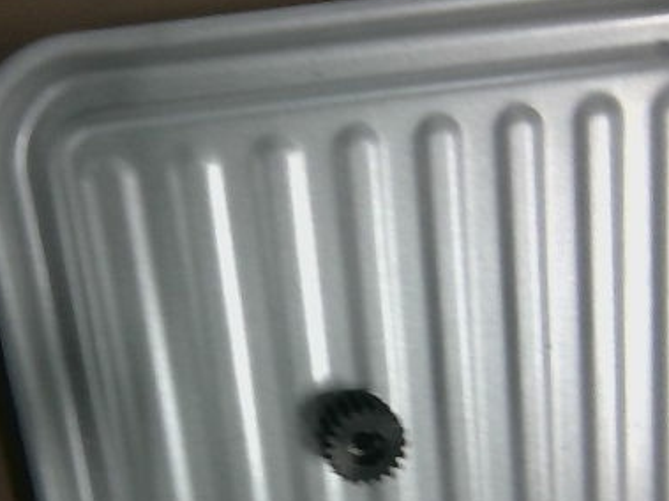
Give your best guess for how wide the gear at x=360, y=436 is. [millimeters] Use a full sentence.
The gear at x=360, y=436 is approximately 22 mm in width.

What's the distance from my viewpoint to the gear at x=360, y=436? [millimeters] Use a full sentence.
From where the picture was taken, the gear at x=360, y=436 is about 207 mm away.

